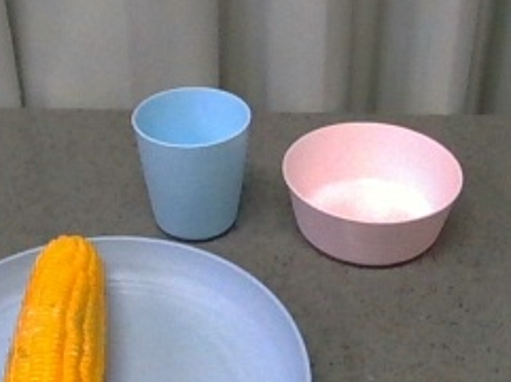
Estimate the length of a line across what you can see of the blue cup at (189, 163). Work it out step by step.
Real size ≈ 6.5 cm
Opposite edges: (143, 163), (244, 163)
Size in the image = 244 − 143 = 101 px
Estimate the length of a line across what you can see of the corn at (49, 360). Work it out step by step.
Real size ≈ 4.7 cm
Opposite edges: (8, 352), (102, 372)
Size in the image = √((102 − 8)² + (372 − 352)²) = 96 px
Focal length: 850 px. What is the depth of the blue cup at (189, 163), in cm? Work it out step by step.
Distance = focal length × real size ÷ size in the image = 850 × 6.5 ÷ 101 = 54.7 cm
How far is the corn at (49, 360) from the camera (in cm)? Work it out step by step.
Distance = focal length × real size ÷ size in the image = 850 × 4.7 ÷ 96 = 41.6 cm
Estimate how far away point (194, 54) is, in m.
0.711
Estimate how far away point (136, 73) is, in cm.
71.0
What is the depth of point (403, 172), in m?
0.608
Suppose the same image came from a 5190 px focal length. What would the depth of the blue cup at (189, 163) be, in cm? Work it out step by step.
Distance = focal length × real size ÷ size in the image = 5190 × 6.5 ÷ 101 = 334.0 cm
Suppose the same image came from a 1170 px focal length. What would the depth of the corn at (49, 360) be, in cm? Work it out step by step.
Distance = focal length × real size ÷ size in the image = 1170 × 4.7 ÷ 96 = 57.3 cm
